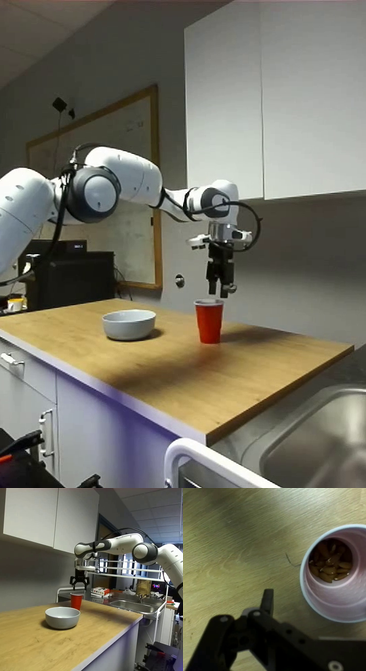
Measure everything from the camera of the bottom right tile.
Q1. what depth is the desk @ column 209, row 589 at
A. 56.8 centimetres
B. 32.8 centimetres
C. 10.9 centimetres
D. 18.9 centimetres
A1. B.

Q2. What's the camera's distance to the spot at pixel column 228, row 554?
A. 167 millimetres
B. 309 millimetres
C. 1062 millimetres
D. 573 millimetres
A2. B.

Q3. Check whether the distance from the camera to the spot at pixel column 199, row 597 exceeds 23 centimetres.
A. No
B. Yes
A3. B.

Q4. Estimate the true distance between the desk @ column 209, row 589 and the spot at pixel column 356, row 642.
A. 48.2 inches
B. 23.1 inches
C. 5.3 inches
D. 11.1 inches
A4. D.

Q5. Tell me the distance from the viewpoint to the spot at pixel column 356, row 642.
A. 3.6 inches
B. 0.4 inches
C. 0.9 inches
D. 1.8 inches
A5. A.

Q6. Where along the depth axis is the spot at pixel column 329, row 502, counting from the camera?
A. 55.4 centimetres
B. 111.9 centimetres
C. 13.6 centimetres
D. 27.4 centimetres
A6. D.

